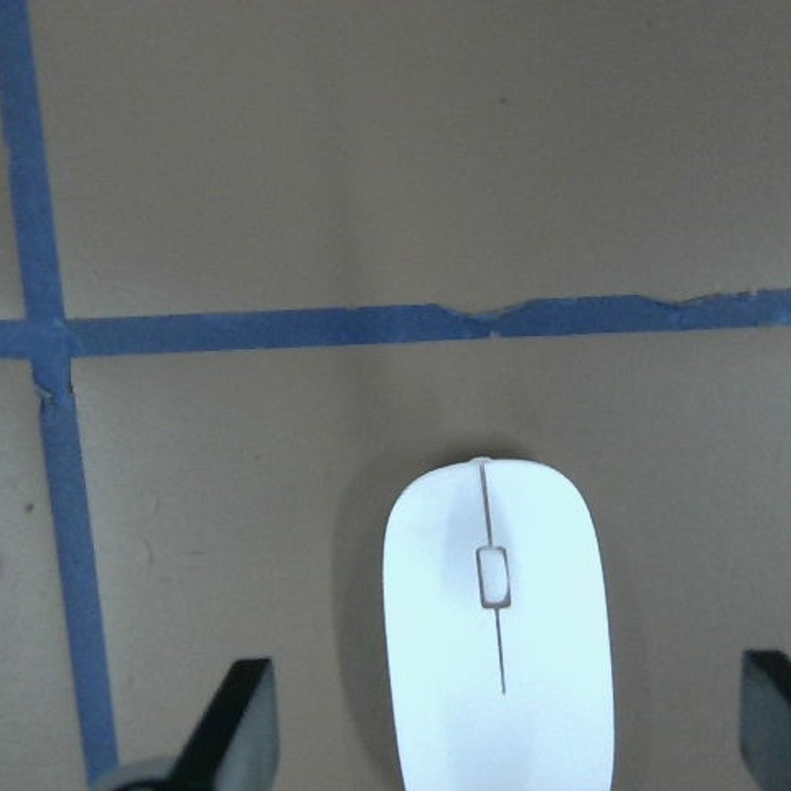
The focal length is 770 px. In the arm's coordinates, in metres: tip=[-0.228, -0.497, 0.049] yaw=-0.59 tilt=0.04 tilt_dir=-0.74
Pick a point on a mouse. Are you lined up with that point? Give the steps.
Mouse: pixel (496, 645)
Going straight down, the gripper lands at: (489, 608)
Offset right in the image ≈ 0.002 m
Offset up in the image ≈ -0.010 m
Image right, in the arm's axes = (cos(yaw), sin(yaw)) = (cos(-0.59), sin(-0.59)) = (0.831, -0.556)
Image up, in the arm's axes = (-sin(yaw), cos(yaw)) = (0.556, 0.831)
Move = offset right × image right + offset up × image up = 0.002 × (0.831, -0.556) + (-0.010) × (0.556, 0.831) = (-0.004, -0.009) m
Goal = tip + move = (-0.228, -0.497) + (-0.004, -0.009) = (-0.232, -0.506) m
Distance to move = √((-0.004)² + (-0.009)²) = 0.010 m
Lined up (within 0.02 m)? 0.010 < 0.02, so yes
